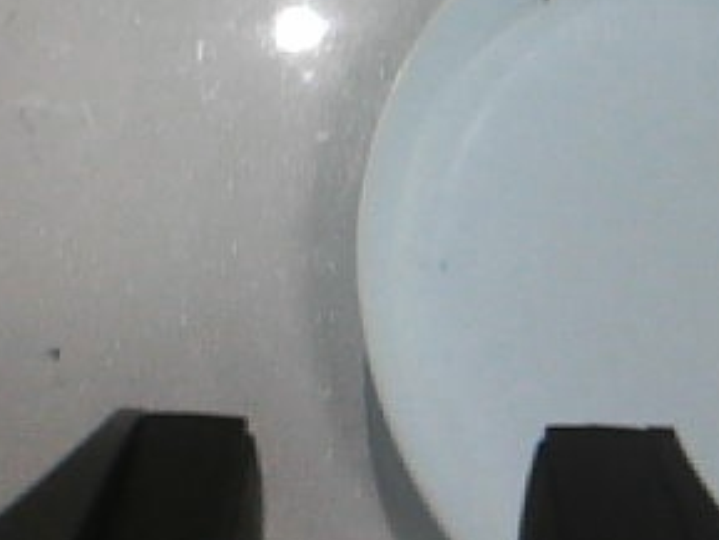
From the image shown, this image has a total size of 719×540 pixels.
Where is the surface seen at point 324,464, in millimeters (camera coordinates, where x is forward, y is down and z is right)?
(248, 39, -7)

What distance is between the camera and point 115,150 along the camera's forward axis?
27.0 cm

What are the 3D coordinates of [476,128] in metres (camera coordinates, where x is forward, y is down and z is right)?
(0.271, -0.032, 0.026)

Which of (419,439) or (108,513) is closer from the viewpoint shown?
(108,513)

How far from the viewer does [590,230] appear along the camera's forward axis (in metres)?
0.263

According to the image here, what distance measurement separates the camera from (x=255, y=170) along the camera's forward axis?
268mm

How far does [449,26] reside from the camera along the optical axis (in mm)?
276

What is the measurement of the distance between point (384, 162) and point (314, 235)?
0.022 metres

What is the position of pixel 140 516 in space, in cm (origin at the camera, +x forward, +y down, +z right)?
(9.8, 1.9, -1.7)

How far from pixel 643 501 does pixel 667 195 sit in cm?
17.6

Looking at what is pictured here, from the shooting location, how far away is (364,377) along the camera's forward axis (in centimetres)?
25.3

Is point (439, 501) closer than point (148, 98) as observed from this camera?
Yes

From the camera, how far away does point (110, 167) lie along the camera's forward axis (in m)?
0.269

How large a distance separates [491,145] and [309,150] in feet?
0.133

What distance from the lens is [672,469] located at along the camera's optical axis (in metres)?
0.104

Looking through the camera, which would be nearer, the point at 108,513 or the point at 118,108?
the point at 108,513

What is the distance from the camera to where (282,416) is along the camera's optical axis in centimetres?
25.1

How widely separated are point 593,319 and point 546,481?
0.156 m

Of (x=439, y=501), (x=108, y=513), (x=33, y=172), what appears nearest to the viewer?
(x=108, y=513)

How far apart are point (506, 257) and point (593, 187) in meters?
0.026

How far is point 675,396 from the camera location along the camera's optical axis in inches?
9.88

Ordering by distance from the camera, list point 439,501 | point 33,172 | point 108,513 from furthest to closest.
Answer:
1. point 33,172
2. point 439,501
3. point 108,513

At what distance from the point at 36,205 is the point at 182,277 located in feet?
0.119
